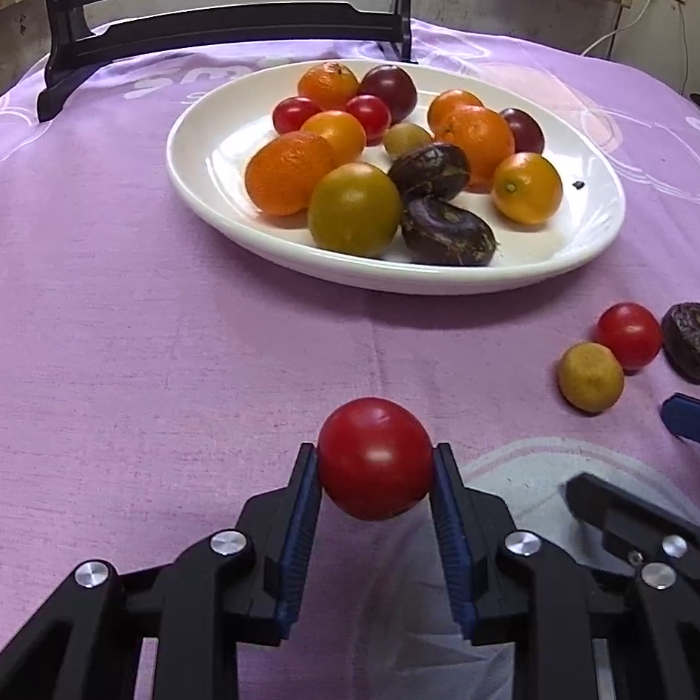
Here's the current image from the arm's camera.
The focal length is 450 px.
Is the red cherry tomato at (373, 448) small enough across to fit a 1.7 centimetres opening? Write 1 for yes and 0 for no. 0
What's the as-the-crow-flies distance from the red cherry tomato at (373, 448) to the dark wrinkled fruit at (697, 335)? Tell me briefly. Just about 16.9 centimetres.
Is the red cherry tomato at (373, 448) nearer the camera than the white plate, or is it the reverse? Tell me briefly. The red cherry tomato, I think.
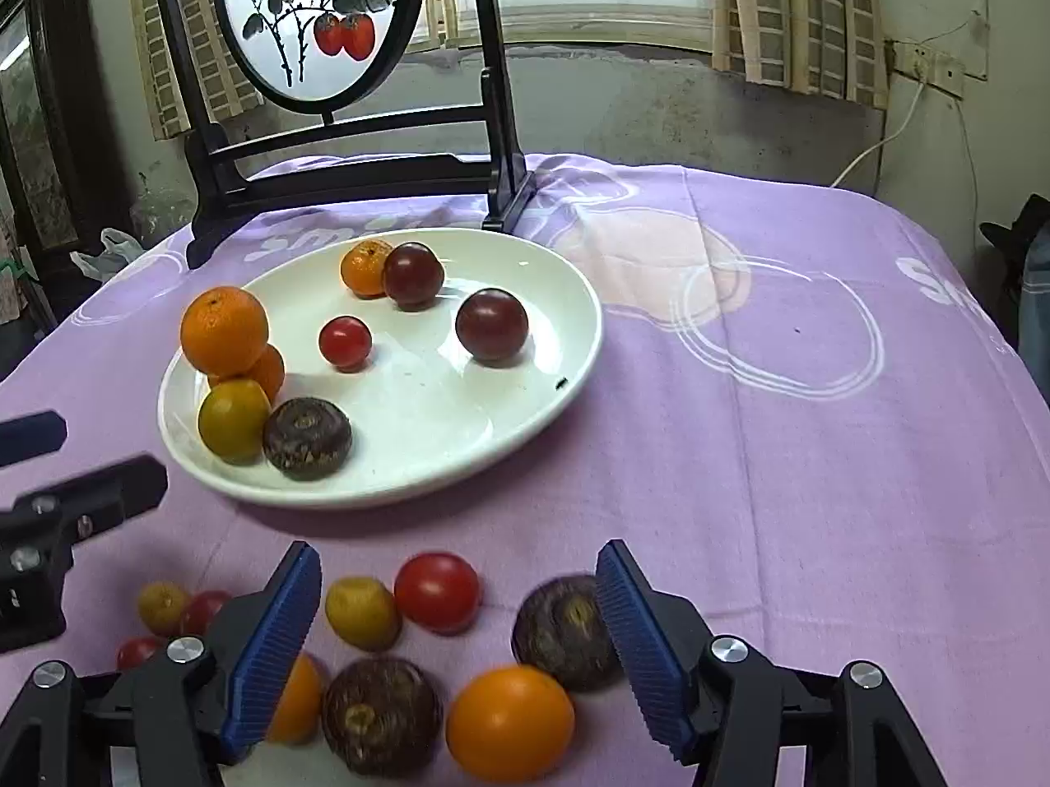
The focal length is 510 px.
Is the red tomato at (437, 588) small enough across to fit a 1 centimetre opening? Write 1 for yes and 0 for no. 0
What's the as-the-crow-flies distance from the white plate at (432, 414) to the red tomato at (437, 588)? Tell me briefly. Just about 10.7 centimetres.
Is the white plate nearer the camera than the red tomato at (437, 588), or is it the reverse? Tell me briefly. The red tomato, I think.
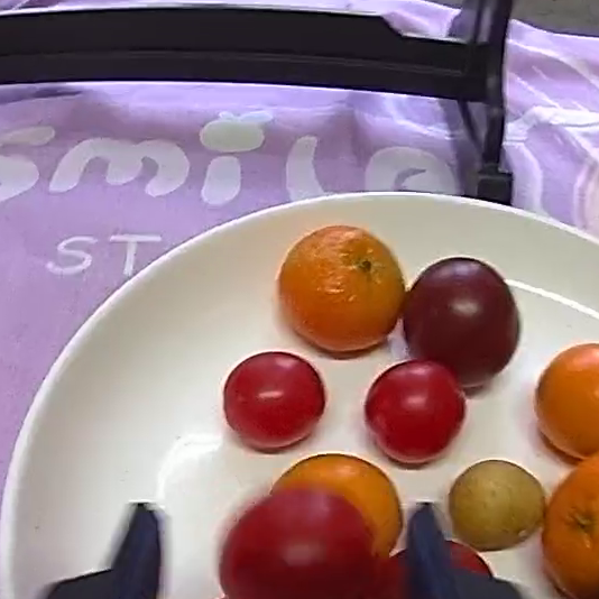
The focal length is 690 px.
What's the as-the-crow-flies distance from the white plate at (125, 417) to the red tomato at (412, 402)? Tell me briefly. Just about 8.5 centimetres.
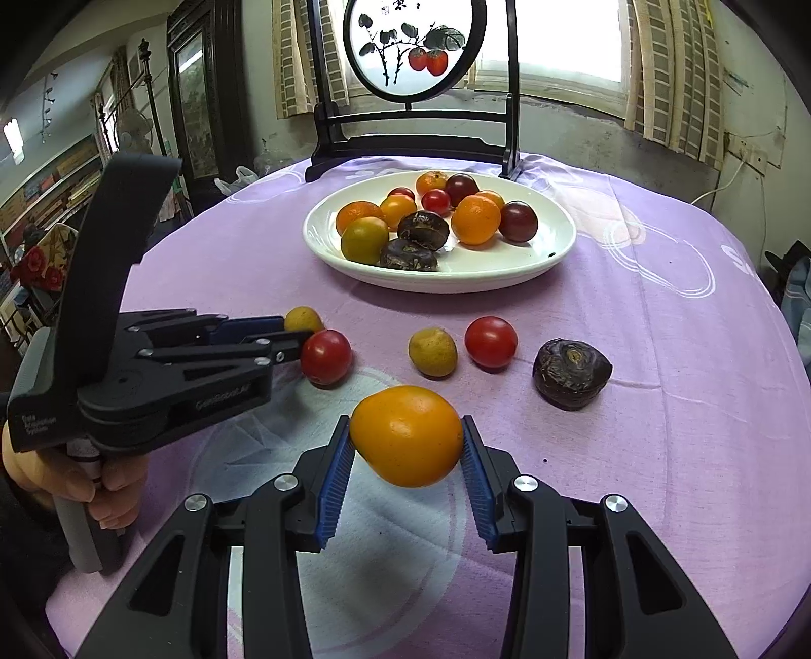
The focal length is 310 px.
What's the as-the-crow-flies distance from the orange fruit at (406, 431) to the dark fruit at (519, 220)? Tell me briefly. Just about 22.7 centimetres.
